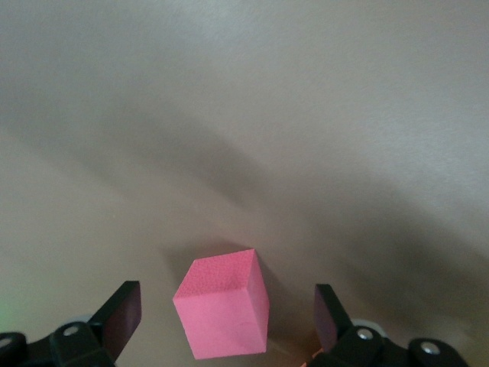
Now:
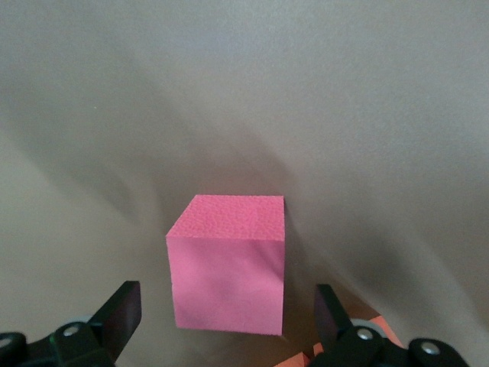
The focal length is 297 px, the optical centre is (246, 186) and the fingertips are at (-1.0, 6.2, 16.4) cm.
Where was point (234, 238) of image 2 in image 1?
[215, 293]
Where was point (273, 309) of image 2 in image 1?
[254, 336]
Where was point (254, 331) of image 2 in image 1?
[247, 352]
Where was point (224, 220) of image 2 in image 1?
[210, 279]
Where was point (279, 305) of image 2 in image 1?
[257, 332]
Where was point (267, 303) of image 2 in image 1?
[249, 332]
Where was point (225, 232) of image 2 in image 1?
[210, 288]
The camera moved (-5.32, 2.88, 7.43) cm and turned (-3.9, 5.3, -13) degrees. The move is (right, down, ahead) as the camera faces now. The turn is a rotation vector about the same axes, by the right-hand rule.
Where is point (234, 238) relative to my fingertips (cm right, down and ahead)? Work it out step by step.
Match in image 1: (215, 293)
Lens distortion: small
Without the rotation = (215, 293) rotated by (3.9, -5.3, 13) degrees = (167, 260)
Shift in x = 167 - 234 = -67 px
Pixels from centre = 167 - 246 = -79 px
Depth = (focal length × move right - pixels from centre × move ahead) / shift = (297 × (-5.32) - (-79) × 7.43) / (-67) = (-1580.04 - (-586.97)) / (-67) = -993.07 / (-67) = 14.8 cm
Right of the camera = (x - centre x) × depth / focal length = (234 - 246) × 14.8 / 297 = -0.6 cm
Down from the camera = (y - centre y) × depth / focal length = (238 - 186) × 14.8 / 297 = 2.6 cm
Offset = (right, down, depth) - fingertips = (-0.6, 2.6, 14.8) - (-1.0, 6.2, 16.4) = (0.4, -3.6, -1.6) cm
Would closing now pinch that exact spot? no
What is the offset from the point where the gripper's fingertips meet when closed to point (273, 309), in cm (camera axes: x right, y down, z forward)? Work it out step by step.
Match in image 1: (254, 336)
Lens distortion: small
Without the rotation = (254, 336) rotated by (3.9, -5.3, 13) degrees = (196, 307)
Shift in x = 196 - 273 = -77 px
Pixels from centre = 196 - 246 = -50 px
Depth = (focal length × move right - pixels from centre × move ahead) / shift = (297 × (-5.32) - (-50) × 7.43) / (-77) = (-1580.04 - (-371.5)) / (-77) = -1208.54 / (-77) = 15.7 cm
Right of the camera = (x - centre x) × depth / focal length = (273 - 246) × 15.7 / 297 = 1.4 cm
Down from the camera = (y - centre y) × depth / focal length = (309 - 186) × 15.7 / 297 = 6.5 cm
Offset = (right, down, depth) - fingertips = (1.4, 6.5, 15.7) - (-1.0, 6.2, 16.4) = (2.4, 0.3, -0.7) cm
Would closing now pinch that exact spot? maybe
